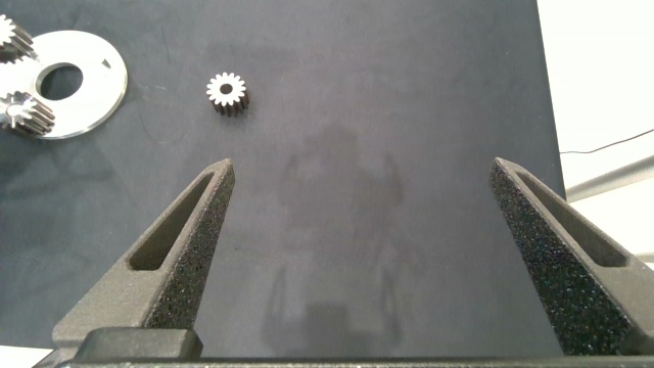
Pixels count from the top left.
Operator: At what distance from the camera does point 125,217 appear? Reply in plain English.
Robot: From the viewpoint of this photo, point 125,217 is 345 mm away.
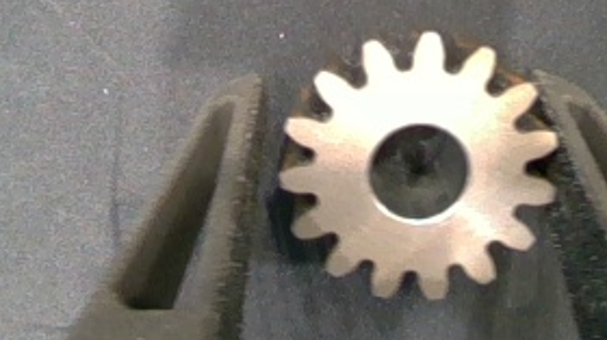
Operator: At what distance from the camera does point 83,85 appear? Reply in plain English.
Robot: From the viewpoint of this photo, point 83,85 is 133 mm away.
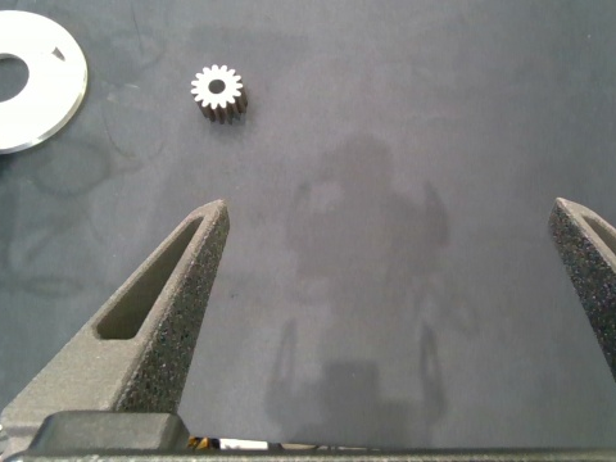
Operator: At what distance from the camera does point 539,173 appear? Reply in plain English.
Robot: From the viewpoint of this photo, point 539,173 is 352 mm away.
